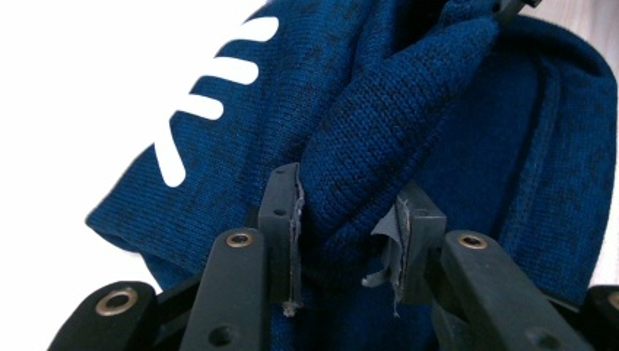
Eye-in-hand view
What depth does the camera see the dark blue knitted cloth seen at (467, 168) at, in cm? Roughly 14.8 cm.
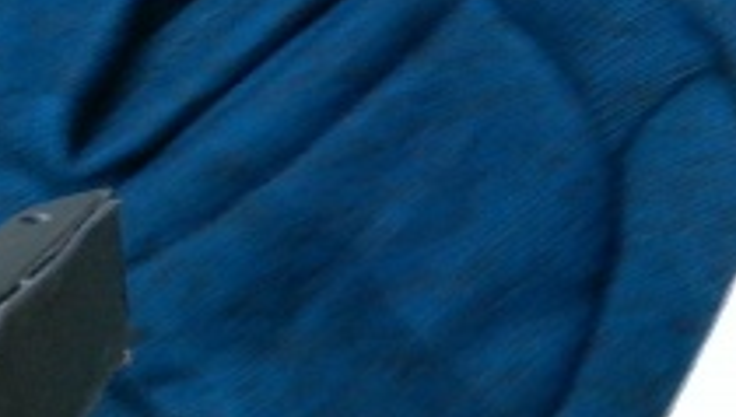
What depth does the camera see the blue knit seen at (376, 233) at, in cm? Roughly 15.1 cm.
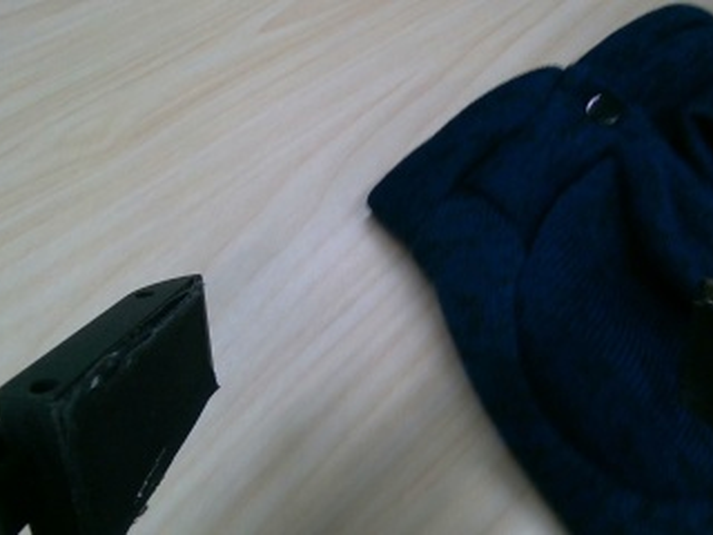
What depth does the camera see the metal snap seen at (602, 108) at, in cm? Roughly 16.7 cm.
